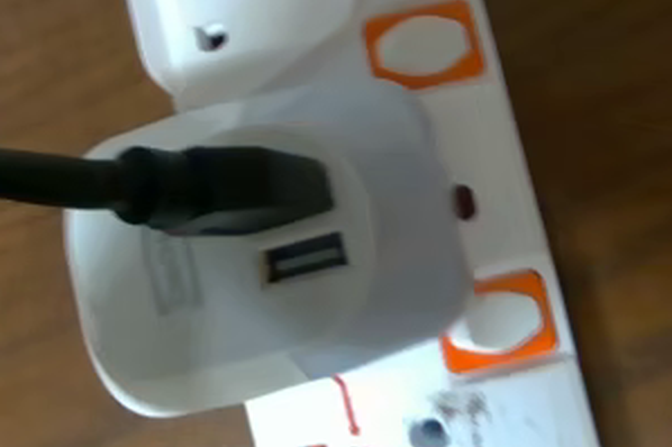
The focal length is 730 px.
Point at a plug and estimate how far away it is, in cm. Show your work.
Position in the image: (228, 317)
Endpoints: (75, 296), (451, 189)
Apparent size = sqrt((451 - 75)^2 + (296 - 189)^2) = 391 px
True size ≈ 6.5 cm
Distance from the camera = focal length * true size / apparent size = 730 * 6.5 / 391 = 12.1 cm
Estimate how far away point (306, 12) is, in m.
0.142
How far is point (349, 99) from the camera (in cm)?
11.4
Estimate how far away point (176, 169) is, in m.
0.080
